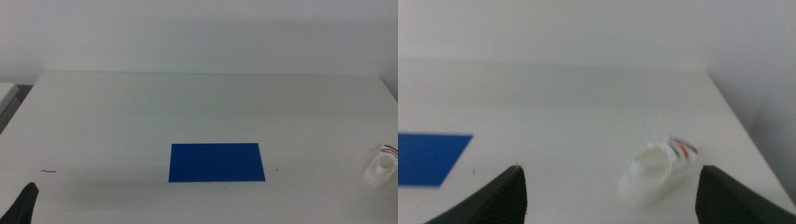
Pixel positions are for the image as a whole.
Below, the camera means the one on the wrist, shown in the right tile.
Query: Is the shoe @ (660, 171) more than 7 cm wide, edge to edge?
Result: No
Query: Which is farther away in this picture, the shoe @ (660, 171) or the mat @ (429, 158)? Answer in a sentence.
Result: Of the two, the shoe @ (660, 171) and the mat @ (429, 158), the farther is the mat.
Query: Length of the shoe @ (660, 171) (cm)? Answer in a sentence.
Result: Tip to tip, the shoe @ (660, 171) measures about 10.7 cm.
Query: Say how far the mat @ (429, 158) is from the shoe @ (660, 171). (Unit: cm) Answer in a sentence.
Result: The real-world distance between the mat @ (429, 158) and the shoe @ (660, 171) is approximately 28.4 cm.
